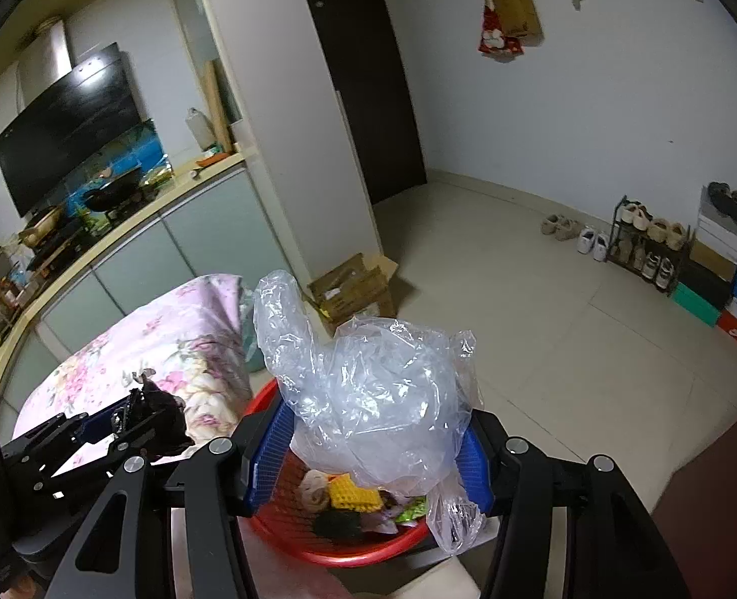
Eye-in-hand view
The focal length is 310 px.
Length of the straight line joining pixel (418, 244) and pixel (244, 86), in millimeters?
~1186 millimeters
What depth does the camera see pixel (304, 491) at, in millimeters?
~275 millimeters
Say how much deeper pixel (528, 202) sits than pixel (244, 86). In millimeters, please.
~997 millimeters
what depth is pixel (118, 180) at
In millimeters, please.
~886 millimeters
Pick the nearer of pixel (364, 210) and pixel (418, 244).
pixel (364, 210)
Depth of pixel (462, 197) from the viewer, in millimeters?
~1966 millimeters
